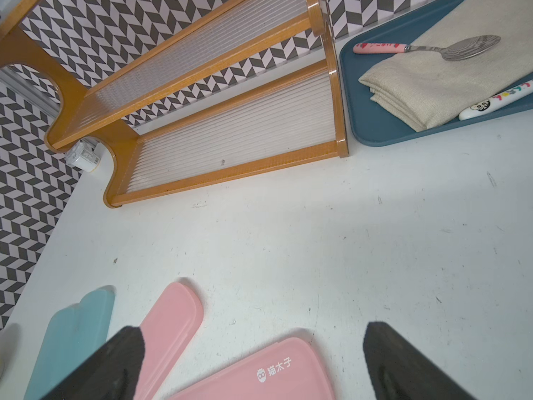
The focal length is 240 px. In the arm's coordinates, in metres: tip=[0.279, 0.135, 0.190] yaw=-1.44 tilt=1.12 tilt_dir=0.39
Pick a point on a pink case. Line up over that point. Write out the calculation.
Pink case: at (283, 372)
Spot straight below the gripper: (325, 353)
Gap right in the image ≈ -0.043 m
Gap up in the image ≈ -0.014 m
Image right, in the arm's axes = (cos(yaw), sin(yaw)) = (cos(-1.44), sin(-1.44)) = (0.130, -0.991)
Image up, in the arm's axes = (-sin(yaw), cos(yaw)) = (0.991, 0.130)
Move = gap right × image right + gap up × image up = -0.043 × (0.130, -0.991) + (-0.014) × (0.991, 0.130) = (-0.019, 0.041) m
Target = tip + move = (0.279, 0.135) + (-0.019, 0.041) = (0.260, 0.176) m
Length of the move = √((-0.019)² + 0.041²) = 0.045 m
Lined up before moving (within 0.02 m)? 0.045 ≥ 0.02, so no
